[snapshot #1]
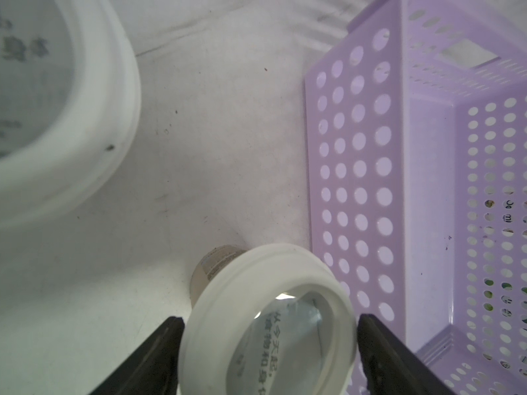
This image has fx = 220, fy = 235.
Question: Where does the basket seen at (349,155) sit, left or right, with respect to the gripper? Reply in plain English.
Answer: For the basket seen at (349,155), it's right.

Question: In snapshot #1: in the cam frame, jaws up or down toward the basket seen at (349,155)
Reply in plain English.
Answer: The answer is up.

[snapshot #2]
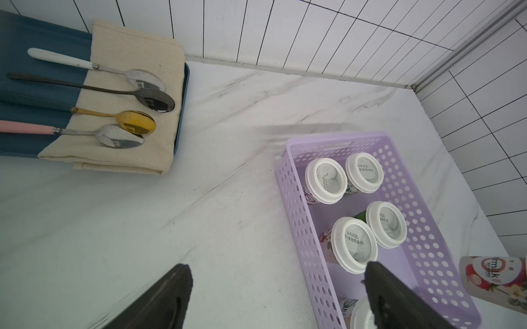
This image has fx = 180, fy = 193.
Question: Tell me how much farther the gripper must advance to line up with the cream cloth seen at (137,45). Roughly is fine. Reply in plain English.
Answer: Approximately 31 cm.

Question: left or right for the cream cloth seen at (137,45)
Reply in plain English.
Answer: Left, that's it.

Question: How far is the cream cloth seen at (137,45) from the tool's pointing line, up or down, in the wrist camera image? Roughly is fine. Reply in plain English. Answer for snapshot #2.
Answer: Shift 12 cm up to line up.

